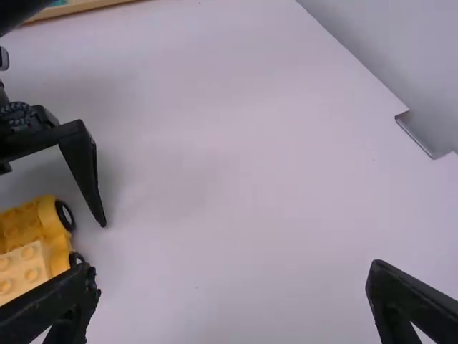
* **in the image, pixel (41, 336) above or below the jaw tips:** below
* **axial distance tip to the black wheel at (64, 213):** 12.3 cm
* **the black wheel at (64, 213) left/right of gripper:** left
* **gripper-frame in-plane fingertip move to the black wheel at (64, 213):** left: 13.8 cm, then down: 5.6 cm
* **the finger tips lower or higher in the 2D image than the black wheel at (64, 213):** lower
